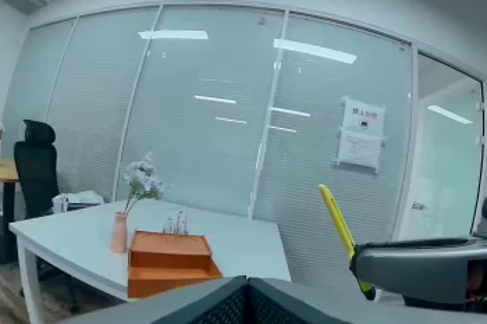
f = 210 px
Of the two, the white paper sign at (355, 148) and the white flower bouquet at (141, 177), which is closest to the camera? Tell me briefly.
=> Looks like the white flower bouquet.
